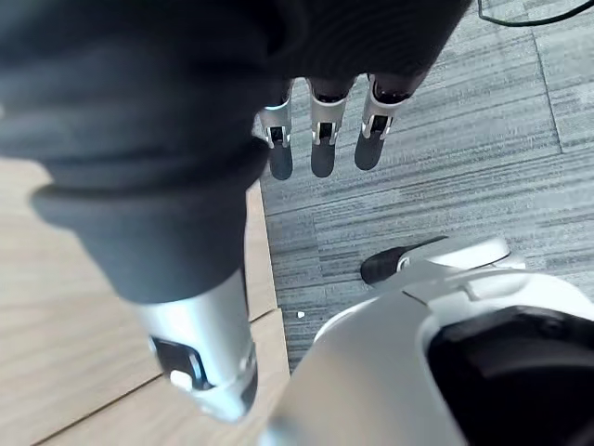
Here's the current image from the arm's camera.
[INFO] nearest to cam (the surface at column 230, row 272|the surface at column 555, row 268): surface at column 230, row 272
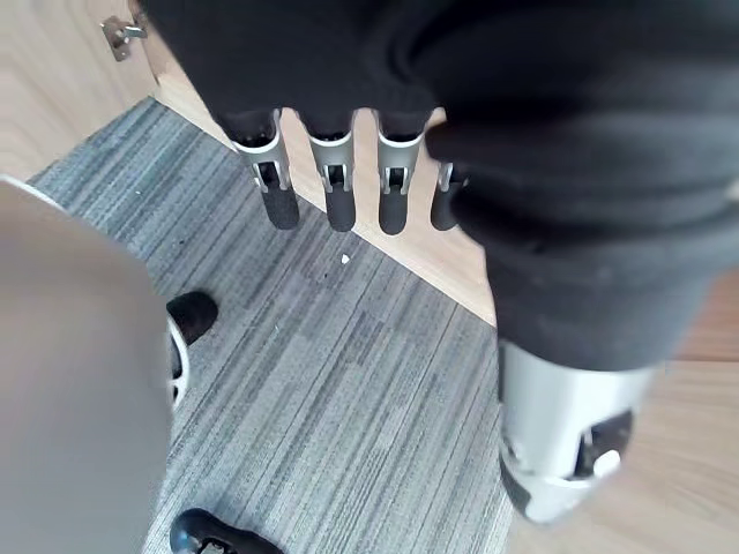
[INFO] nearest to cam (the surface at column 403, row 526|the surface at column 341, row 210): surface at column 341, row 210
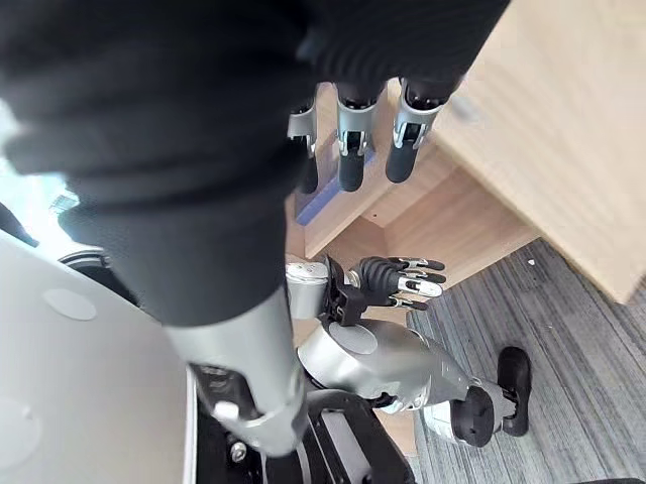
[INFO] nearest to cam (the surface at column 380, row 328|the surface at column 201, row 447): surface at column 201, row 447
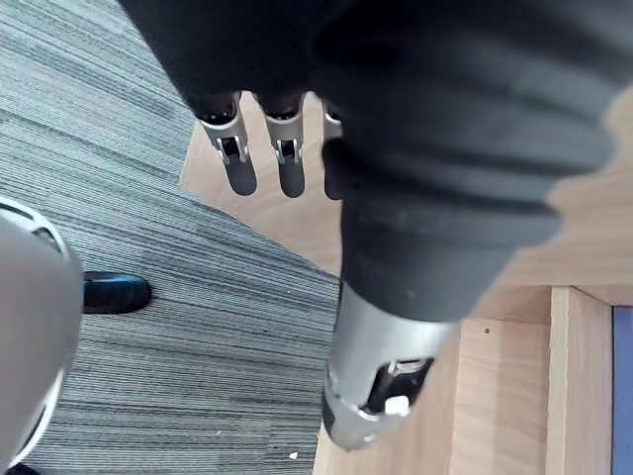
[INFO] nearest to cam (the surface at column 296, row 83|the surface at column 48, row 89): surface at column 296, row 83
